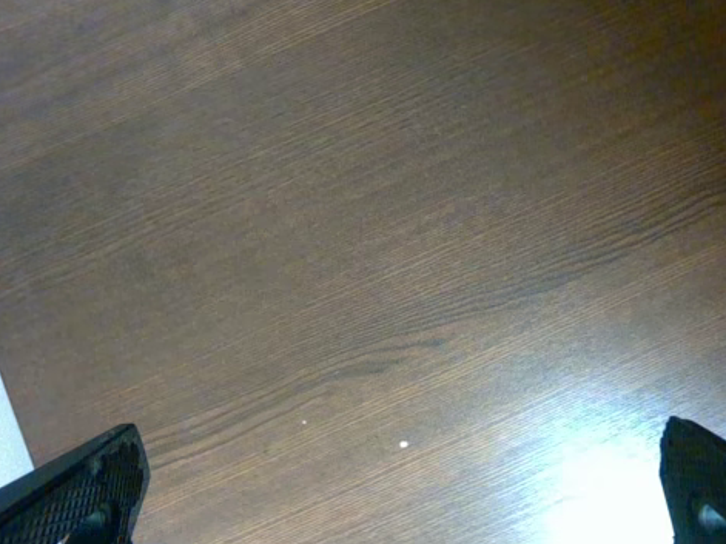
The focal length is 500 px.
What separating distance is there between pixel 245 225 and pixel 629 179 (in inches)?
12.49

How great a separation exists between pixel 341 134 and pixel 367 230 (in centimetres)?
8.2

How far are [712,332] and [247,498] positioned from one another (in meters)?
0.394

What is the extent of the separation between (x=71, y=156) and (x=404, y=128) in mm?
274

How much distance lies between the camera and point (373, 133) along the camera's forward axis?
0.411m

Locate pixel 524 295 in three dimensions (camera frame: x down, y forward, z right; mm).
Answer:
(19, 397, 131)

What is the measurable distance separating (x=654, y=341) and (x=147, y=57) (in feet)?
1.567

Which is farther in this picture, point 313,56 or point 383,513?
point 313,56

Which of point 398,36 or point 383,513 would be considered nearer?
point 383,513

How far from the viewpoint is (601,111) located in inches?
16.04

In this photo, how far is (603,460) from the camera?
1.263ft

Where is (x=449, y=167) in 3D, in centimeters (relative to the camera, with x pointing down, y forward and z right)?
(-8.6, 40.7, 7.1)

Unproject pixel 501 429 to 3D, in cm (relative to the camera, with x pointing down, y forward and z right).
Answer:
(12.4, 38.9, 11.0)

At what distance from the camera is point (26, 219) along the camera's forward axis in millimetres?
414

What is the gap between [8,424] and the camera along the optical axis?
1.291 feet

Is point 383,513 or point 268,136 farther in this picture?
point 268,136

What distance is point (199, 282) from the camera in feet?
1.330

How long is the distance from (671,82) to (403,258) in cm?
27.3

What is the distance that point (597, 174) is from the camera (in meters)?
0.403

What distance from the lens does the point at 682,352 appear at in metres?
0.390

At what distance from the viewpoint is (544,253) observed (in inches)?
15.72
